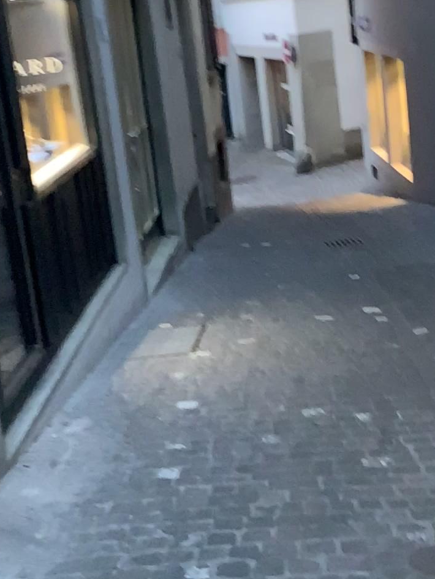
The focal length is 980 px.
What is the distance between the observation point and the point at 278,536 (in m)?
3.13

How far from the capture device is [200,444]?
4051 mm

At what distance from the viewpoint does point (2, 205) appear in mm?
4498

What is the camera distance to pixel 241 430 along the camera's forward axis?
417 cm

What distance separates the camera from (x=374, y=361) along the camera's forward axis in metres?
5.01

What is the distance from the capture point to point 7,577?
3.02m
